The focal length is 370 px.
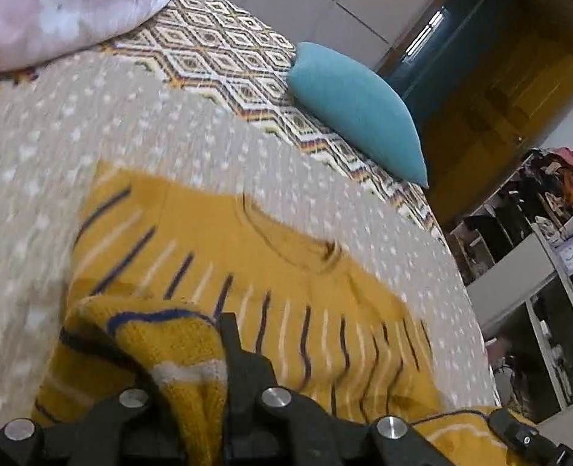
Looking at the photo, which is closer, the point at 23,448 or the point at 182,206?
the point at 23,448

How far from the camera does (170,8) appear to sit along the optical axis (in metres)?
0.81

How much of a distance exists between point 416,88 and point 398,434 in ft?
11.81

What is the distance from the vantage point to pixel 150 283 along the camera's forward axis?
0.847 ft

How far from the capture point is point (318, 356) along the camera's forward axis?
0.31 metres

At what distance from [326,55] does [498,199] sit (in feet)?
6.37

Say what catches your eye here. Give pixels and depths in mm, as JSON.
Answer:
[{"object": "yellow striped sweater", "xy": [273, 263], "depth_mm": 369}, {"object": "teal cushion", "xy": [361, 118], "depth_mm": 791}]

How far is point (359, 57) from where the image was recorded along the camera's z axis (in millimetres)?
2023

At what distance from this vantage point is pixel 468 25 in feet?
8.79

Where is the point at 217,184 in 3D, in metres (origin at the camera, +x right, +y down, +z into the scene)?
(-0.080, -0.056, 0.427)

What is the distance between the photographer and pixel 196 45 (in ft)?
2.39

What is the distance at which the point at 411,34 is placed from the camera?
195.2cm

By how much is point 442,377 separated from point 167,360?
490 millimetres

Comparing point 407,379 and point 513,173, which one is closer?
point 407,379

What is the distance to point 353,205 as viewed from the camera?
614 mm

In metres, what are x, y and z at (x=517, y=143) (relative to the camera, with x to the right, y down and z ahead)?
(1.760, -0.629, 2.319)

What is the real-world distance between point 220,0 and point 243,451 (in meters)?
1.38
